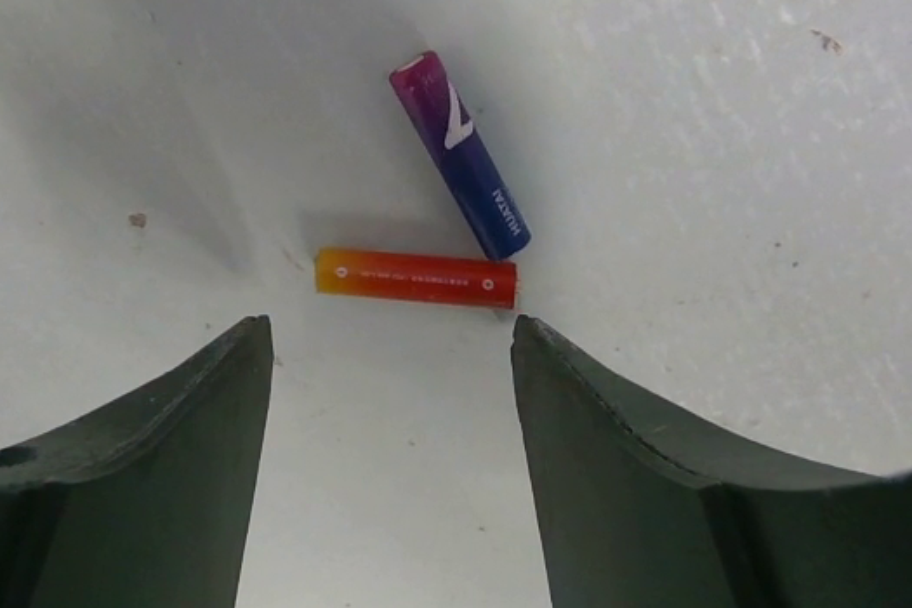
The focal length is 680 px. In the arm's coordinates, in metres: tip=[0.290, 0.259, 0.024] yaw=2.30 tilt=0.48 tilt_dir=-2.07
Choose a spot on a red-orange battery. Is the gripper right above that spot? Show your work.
Red-orange battery: pixel (379, 275)
Spot straight below the gripper: (399, 313)
Offset right in the image ≈ -0.004 m
Offset up in the image ≈ 0.013 m
Image right, in the arm's axes = (cos(yaw), sin(yaw)) = (cos(2.30), sin(2.30)) = (-0.666, 0.746)
Image up, in the arm's axes = (-sin(yaw), cos(yaw)) = (-0.746, -0.666)
Move = offset right × image right + offset up × image up = -0.004 × (-0.666, 0.746) + 0.013 × (-0.746, -0.666) = (-0.007, -0.012) m
Goal = tip + move = (0.290, 0.259) + (-0.007, -0.012) = (0.283, 0.247) m
Length of the move = √((-0.007)² + (-0.012)²) = 0.014 m
Lined up (within 0.02 m)? 0.014 < 0.02, so yes
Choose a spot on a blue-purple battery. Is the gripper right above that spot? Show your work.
Blue-purple battery: pixel (442, 118)
Spot straight below the gripper: (399, 313)
Offset right in the image ≈ 0.009 m
Offset up in the image ≈ 0.048 m
Image right, in the arm's axes = (cos(yaw), sin(yaw)) = (cos(2.30), sin(2.30)) = (-0.666, 0.746)
Image up, in the arm's axes = (-sin(yaw), cos(yaw)) = (-0.746, -0.666)
Move = offset right × image right + offset up × image up = 0.009 × (-0.666, 0.746) + 0.048 × (-0.746, -0.666) = (-0.042, -0.025) m
Goal = tip + move = (0.290, 0.259) + (-0.042, -0.025) = (0.248, 0.234) m
Length of the move = √((-0.042)² + (-0.025)²) = 0.049 m
Lined up (within 0.02 m)? 0.049 ≥ 0.02, so no
